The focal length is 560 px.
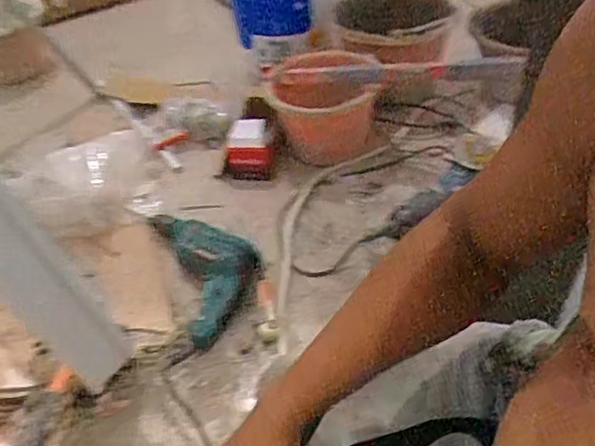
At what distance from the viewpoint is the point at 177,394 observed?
2.681 feet

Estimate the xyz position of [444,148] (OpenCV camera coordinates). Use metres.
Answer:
(0.293, -0.149, 1.120)

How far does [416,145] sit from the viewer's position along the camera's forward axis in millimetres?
1124

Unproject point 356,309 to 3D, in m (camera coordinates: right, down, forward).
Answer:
(0.050, 0.073, 0.476)

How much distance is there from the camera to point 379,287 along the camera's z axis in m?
0.472

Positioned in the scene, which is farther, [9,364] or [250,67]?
[250,67]

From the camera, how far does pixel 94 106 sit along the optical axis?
4.330 ft

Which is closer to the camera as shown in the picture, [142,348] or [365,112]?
[142,348]

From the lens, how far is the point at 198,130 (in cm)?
123.6

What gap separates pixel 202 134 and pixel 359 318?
84.5 centimetres

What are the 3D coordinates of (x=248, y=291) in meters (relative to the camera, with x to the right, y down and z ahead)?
(-0.079, 0.112, 0.917)

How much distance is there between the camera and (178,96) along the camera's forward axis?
50.89 inches

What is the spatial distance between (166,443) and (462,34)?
3.241 ft

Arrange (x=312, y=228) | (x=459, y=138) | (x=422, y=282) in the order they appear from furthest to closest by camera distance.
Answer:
1. (x=459, y=138)
2. (x=312, y=228)
3. (x=422, y=282)

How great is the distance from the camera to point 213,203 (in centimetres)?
111.0

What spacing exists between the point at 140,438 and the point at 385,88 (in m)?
0.727

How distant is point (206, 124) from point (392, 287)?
2.794ft

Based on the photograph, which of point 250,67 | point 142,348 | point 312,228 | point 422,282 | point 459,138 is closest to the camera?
point 422,282

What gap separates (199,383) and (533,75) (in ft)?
1.979

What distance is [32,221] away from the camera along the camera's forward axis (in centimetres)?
96.4

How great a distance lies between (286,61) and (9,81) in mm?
751

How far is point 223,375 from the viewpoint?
83.5cm

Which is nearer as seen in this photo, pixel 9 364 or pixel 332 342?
pixel 332 342
